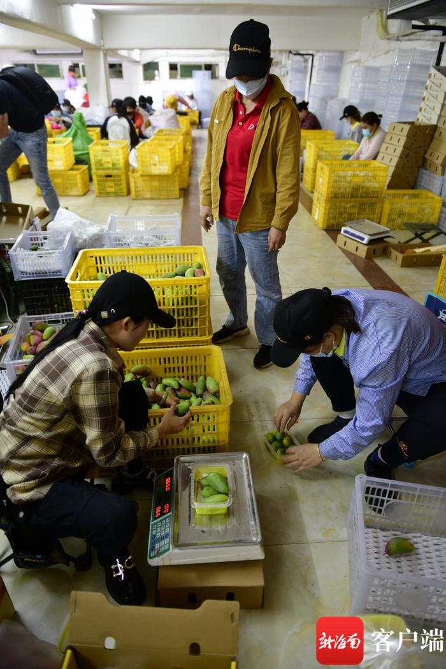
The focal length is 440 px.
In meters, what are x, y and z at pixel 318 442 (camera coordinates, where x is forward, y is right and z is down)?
(2.38, 0.51, 0.58)

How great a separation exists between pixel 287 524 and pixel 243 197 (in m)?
1.81

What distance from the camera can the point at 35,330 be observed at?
2732 mm

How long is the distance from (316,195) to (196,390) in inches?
166

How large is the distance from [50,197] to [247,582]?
447 cm

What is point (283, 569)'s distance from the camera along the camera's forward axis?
1810mm

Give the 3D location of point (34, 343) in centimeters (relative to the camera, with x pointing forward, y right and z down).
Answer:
(262, -113, 5)

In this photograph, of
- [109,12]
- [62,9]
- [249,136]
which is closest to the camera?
[249,136]

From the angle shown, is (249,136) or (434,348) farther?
(249,136)

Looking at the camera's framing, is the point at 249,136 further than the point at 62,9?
No

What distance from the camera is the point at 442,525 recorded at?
1.89 metres

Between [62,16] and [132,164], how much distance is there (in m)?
3.26

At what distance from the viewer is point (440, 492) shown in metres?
1.80

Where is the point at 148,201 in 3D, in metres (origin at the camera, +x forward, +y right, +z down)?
(6.89, -1.17, -2.09)

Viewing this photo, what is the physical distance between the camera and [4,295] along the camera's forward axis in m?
3.53

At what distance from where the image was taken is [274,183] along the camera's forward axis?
2582mm

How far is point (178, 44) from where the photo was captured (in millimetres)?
10000

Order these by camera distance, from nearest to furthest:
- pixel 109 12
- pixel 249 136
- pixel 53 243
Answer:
pixel 249 136
pixel 53 243
pixel 109 12

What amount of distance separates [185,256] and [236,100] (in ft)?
3.24

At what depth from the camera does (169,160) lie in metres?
6.48

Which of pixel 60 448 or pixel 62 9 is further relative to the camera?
pixel 62 9

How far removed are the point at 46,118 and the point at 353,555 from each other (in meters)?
10.2

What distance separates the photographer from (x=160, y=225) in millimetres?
4285
